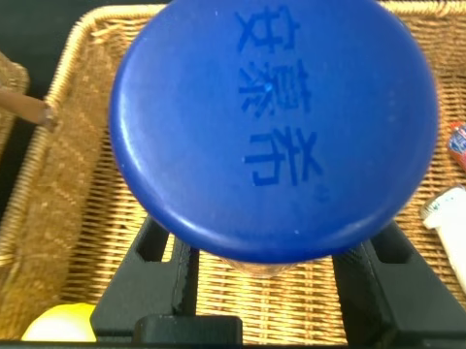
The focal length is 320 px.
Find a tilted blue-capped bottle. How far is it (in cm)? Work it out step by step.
Location: (274, 126)
Endpoints: (110, 132), (436, 132)
Apparent size = 436 − 110 = 326 px
True size ≈ 6.2 cm
Depth = focal length × true size / apparent size = 320 × 6.2 / 326 = 6.1 cm
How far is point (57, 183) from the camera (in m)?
0.216
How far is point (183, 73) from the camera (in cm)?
6.1
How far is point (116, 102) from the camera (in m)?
0.062
